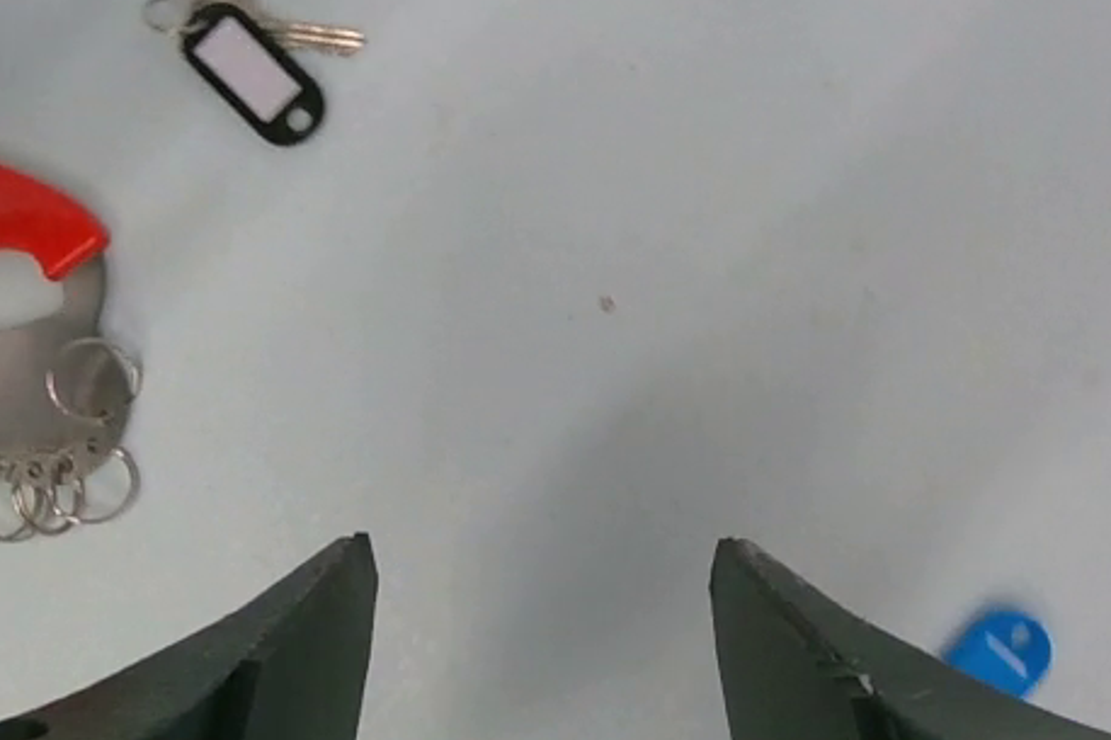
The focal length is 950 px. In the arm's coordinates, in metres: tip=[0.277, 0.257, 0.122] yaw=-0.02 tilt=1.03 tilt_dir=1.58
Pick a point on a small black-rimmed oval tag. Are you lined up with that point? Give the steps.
Small black-rimmed oval tag: pixel (229, 47)
Where the gripper would land if lowered straight down: (564, 571)
Gap right in the image ≈ -0.093 m
Gap up in the image ≈ 0.145 m
Image right, in the arm's axes = (cos(yaw), sin(yaw)) = (cos(-0.02), sin(-0.02)) = (1.000, -0.020)
Image up, in the arm's axes = (-sin(yaw), cos(yaw)) = (0.020, 1.000)
Move = gap right × image right + gap up × image up = -0.093 × (1.000, -0.020) + 0.145 × (0.020, 1.000) = (-0.090, 0.147) m
Target = tip + move = (0.277, 0.257) + (-0.090, 0.147) = (0.187, 0.404) m
Distance to move = √((-0.090)² + 0.147²) = 0.172 m
Lined up (within 0.02 m)? 0.172 ≥ 0.02, so no
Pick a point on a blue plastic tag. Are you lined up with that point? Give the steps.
Blue plastic tag: pixel (1005, 646)
Where the gripper would land if lowered straight down: (564, 571)
Gap right in the image ≈ 0.113 m
Gap up in the image ≈ -0.021 m
Image right, in the arm's axes = (cos(yaw), sin(yaw)) = (cos(-0.02), sin(-0.02)) = (1.000, -0.020)
Image up, in the arm's axes = (-sin(yaw), cos(yaw)) = (0.020, 1.000)
Move = gap right × image right + gap up × image up = 0.113 × (1.000, -0.020) + (-0.021) × (0.020, 1.000) = (0.113, -0.023) m
Target = tip + move = (0.277, 0.257) + (0.113, -0.023) = (0.390, 0.234) m
Distance to move = √(0.113² + (-0.023)²) = 0.115 m
Lined up (within 0.02 m)? 0.115 ≥ 0.02, so no
